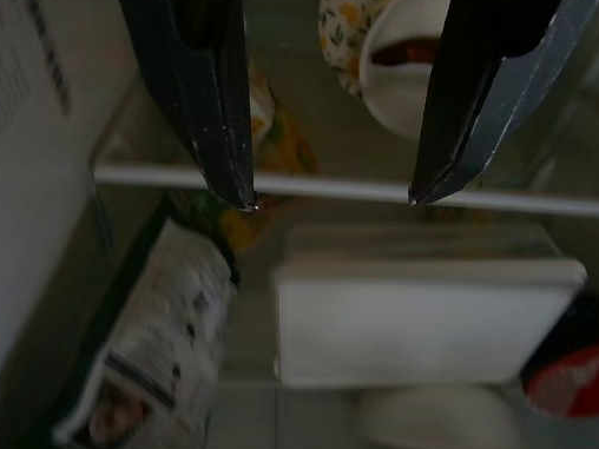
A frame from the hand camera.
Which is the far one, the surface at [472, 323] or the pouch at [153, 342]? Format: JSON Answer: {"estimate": "surface at [472, 323]"}
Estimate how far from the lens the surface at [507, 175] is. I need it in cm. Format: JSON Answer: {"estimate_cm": 43.0}
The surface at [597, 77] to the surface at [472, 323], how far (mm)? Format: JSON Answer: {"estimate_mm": 242}
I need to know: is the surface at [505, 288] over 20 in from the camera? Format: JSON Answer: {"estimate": false}
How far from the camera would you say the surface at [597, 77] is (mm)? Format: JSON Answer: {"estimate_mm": 354}
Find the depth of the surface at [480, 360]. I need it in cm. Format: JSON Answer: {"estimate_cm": 25.6}
